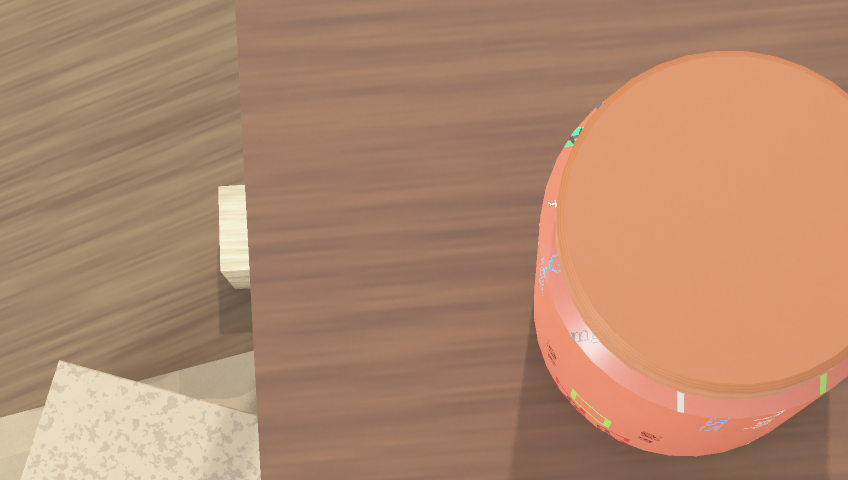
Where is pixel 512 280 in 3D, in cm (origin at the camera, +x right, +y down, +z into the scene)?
(2.7, 1.2, 52.2)

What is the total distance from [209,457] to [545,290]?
485 mm

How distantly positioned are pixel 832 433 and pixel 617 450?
2.51 inches

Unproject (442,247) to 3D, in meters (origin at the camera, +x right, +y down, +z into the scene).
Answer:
(0.006, 0.002, 0.525)

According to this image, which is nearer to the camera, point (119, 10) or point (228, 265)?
point (228, 265)

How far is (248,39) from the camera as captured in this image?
54.2cm

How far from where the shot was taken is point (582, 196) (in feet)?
1.307

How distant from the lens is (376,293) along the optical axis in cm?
52.3

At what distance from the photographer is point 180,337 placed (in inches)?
37.94

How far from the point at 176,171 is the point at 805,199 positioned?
0.634 metres

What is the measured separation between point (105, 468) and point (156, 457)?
2.7cm

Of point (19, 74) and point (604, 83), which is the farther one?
point (19, 74)

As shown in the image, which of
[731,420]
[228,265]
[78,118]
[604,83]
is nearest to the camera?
[731,420]

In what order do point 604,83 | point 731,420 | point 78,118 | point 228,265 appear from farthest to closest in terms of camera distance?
point 78,118, point 228,265, point 604,83, point 731,420

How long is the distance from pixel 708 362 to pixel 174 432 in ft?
1.754

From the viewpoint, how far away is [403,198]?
529 millimetres

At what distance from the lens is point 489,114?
0.533 metres

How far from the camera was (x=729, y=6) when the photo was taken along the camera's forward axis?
1.762 ft

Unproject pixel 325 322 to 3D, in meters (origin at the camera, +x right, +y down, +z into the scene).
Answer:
(-0.030, 0.025, 0.522)

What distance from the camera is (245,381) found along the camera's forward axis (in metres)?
0.955

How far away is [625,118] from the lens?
402 mm

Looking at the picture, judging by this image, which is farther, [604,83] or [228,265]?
[228,265]

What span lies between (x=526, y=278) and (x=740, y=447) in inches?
3.21
